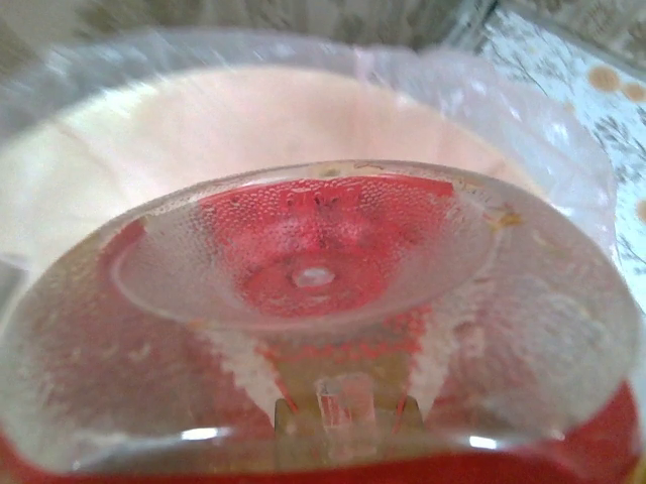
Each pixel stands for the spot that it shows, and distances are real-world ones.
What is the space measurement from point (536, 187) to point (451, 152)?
34mm

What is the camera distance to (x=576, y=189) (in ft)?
0.438

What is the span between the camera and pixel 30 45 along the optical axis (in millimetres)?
127

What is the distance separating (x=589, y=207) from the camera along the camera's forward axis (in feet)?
0.433

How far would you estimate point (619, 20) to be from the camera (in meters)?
0.490

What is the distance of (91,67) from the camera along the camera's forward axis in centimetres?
14.7

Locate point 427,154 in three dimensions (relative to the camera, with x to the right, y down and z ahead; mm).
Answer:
(42, -36, 163)

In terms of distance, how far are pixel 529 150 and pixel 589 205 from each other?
0.027m

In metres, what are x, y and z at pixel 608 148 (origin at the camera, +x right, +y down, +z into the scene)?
(0.338, -0.113, 0.467)

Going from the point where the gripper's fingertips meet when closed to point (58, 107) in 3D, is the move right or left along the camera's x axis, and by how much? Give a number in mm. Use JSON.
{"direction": "left", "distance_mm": 102}

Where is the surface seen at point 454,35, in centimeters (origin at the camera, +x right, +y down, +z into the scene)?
(17.9, -28.8, 54.3)

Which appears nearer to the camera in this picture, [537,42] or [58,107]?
[58,107]

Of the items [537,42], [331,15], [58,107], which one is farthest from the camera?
[537,42]

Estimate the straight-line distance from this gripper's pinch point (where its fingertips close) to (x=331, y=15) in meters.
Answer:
0.266

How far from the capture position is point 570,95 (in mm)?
487

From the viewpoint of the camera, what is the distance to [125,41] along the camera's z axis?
0.154 m

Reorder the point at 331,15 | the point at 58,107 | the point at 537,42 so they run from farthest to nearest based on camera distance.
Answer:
the point at 537,42, the point at 331,15, the point at 58,107

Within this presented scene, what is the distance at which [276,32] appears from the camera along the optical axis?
0.233 m

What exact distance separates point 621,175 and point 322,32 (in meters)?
0.399

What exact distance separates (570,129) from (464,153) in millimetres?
37

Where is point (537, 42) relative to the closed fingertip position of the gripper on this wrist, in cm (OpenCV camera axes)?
(27.4, -29.6, 41.5)

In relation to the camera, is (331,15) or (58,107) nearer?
(58,107)

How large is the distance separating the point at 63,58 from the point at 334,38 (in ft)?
0.690

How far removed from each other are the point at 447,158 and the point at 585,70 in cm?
47.9

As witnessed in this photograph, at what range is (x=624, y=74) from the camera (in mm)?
494
